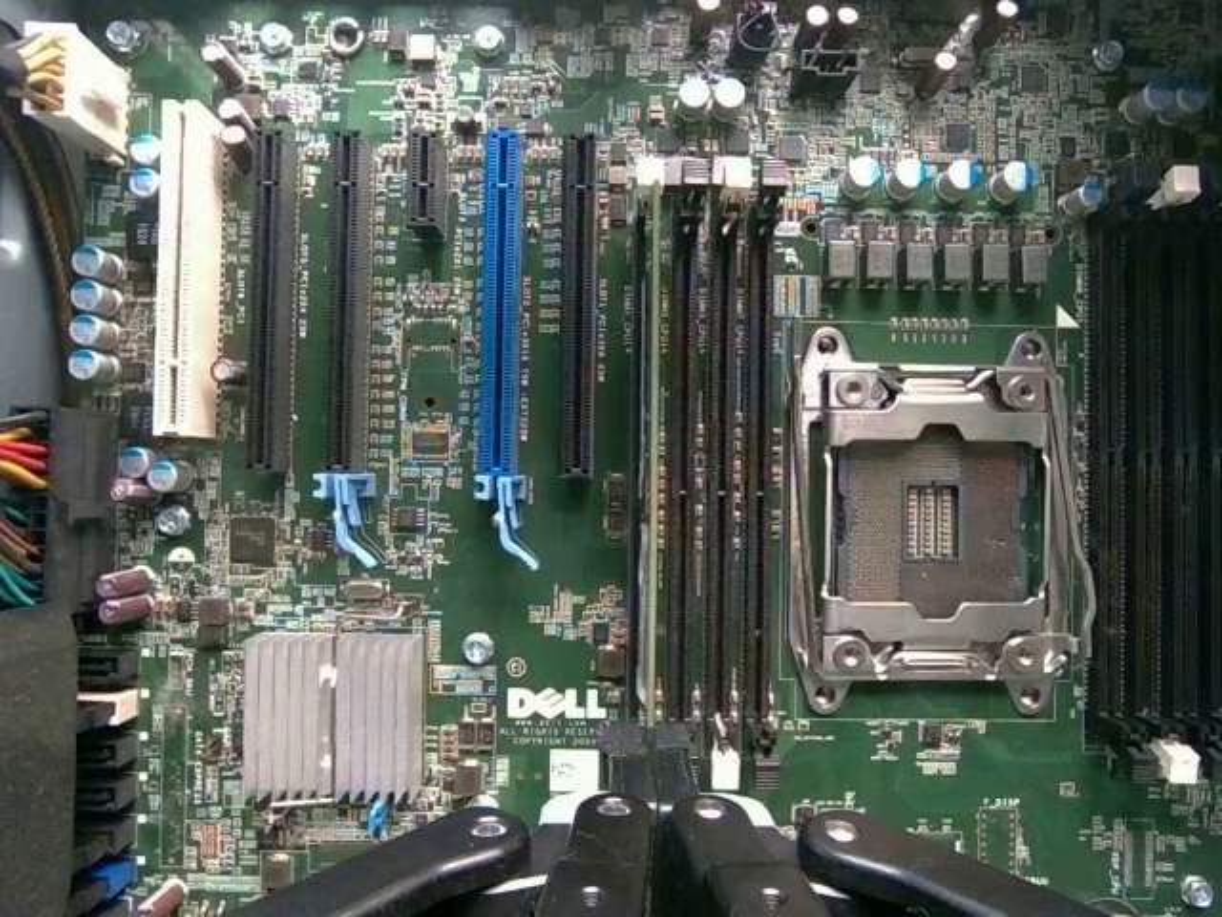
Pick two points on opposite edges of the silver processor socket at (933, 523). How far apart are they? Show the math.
Actual size ~ 8.4 cm
Endpoints: (933, 365), (933, 679)
Size in the image = 679 - 365 = 314 px
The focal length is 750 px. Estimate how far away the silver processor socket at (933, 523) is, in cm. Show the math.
Depth = focal length * actual size / size in the image = 750 * 8.4 / 314 = 20.1 cm
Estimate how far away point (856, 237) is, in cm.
20.5
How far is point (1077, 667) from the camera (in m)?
0.203
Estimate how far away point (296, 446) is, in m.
0.203
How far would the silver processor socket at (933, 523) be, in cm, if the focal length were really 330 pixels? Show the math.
Depth = focal length * actual size / size in the image = 330 * 8.4 / 314 = 8.8 cm
